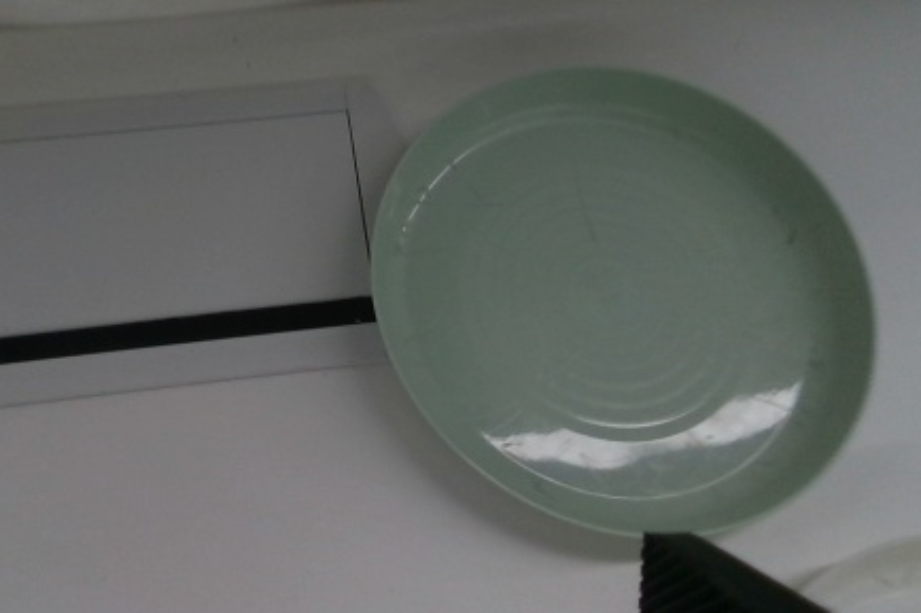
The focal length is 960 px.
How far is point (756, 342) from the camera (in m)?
0.37
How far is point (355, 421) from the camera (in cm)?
35.5
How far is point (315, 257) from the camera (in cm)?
38.3
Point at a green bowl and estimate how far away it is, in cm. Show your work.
Pixel: (622, 298)
Opposite edges: (430, 129), (817, 473)
Span in pixels = √((817 − 430)² + (473 − 129)²) = 518 px
Actual span ≈ 19.0 cm
Depth = focal length × actual span ÷ span in pixels = 960 × 19.0 ÷ 518 = 35.2 cm
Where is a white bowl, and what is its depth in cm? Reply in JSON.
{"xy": [915, 582], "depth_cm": 33.1}
